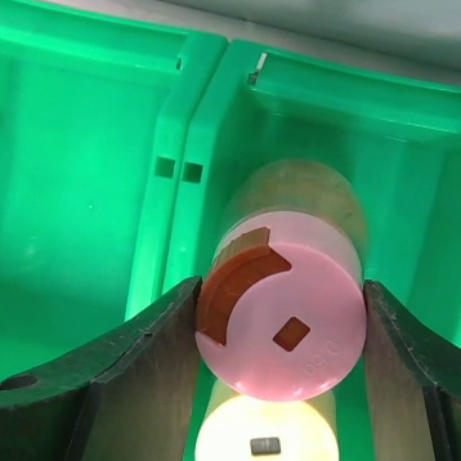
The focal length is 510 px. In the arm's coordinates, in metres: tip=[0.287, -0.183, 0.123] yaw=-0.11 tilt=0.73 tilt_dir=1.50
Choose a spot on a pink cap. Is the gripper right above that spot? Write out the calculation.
Pink cap: pixel (296, 326)
Where the gripper would land: (281, 293)
Offset right in the picture ≈ 0.005 m
Offset up in the picture ≈ -0.003 m
Picture right, in the arm's axes = (cos(yaw), sin(yaw)) = (cos(-0.11), sin(-0.11)) = (0.994, -0.110)
Picture up, in the arm's axes = (-sin(yaw), cos(yaw)) = (0.110, 0.994)
Move = offset right × picture right + offset up × picture up = 0.005 × (0.994, -0.110) + (-0.003) × (0.110, 0.994) = (0.005, -0.004) m
Goal = tip + move = (0.287, -0.183) + (0.005, -0.004) = (0.292, -0.187) m
Length of the move = √(0.005² + (-0.004)²) = 0.006 m
Lined up (within 0.02 m)? 0.006 < 0.02, so yes
